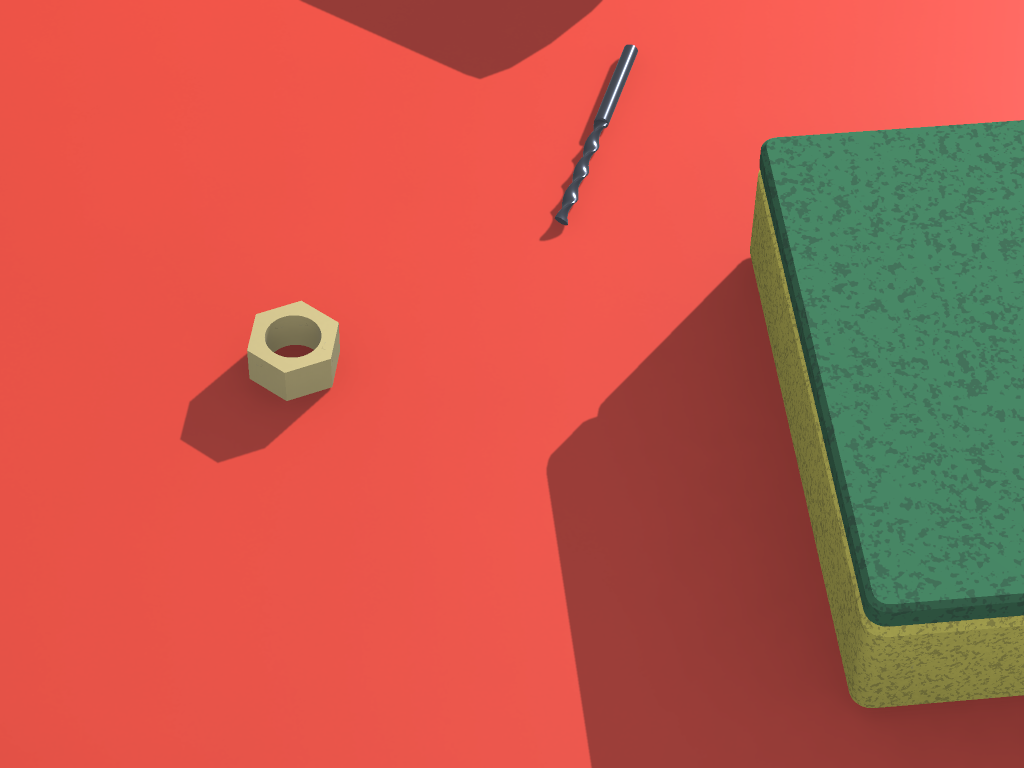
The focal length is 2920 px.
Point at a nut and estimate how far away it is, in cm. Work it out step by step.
Pixel: (288, 332)
Opposite edges: (283, 398), (303, 302)
Apparent size = √((303 − 283)² + (398 − 302)²) = 98 px
Actual size ≈ 2.0 cm
Depth = focal length × actual size ÷ apparent size = 2920 × 2.0 ÷ 98 = 59.6 cm
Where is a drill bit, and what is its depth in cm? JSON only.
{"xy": [597, 128], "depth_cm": 60.0}
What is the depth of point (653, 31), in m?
0.62
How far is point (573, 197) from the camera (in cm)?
58.8
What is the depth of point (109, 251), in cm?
58.0
